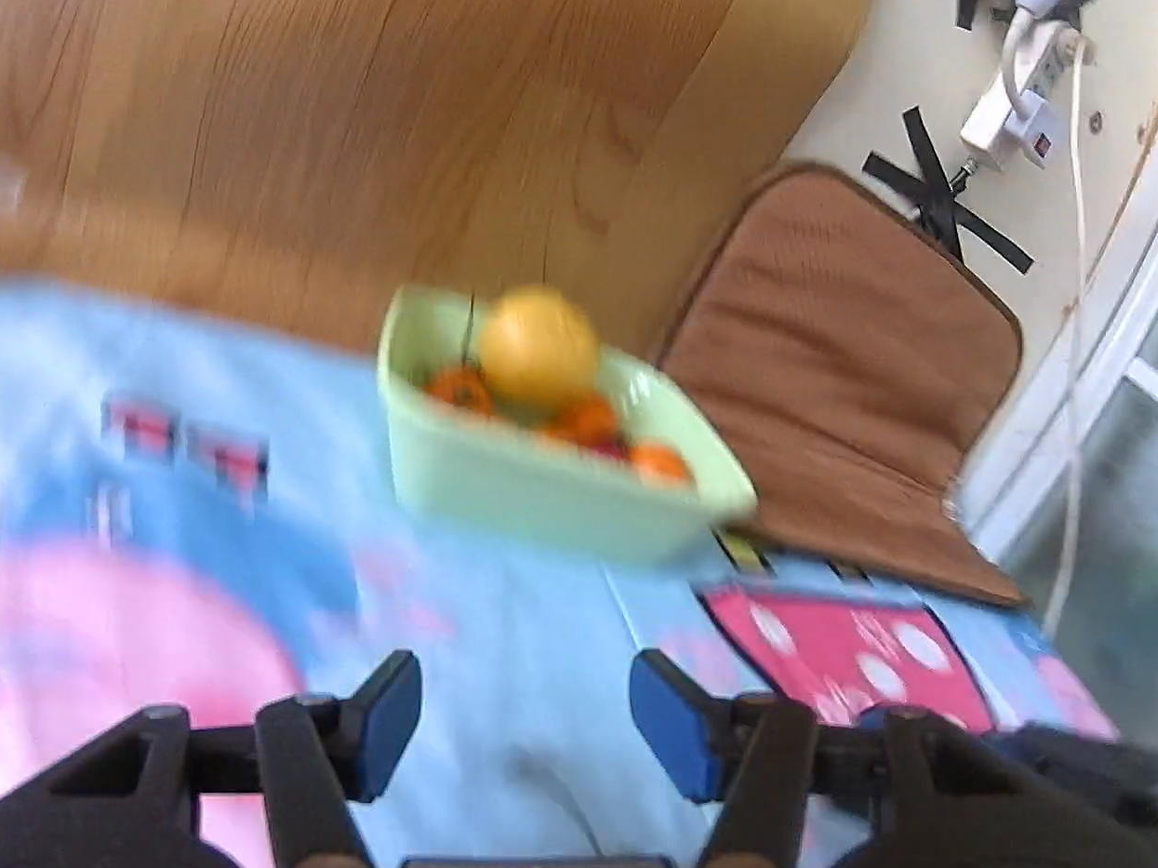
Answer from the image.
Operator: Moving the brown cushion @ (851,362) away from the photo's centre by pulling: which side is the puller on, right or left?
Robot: right
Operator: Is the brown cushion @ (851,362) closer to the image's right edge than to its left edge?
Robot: yes
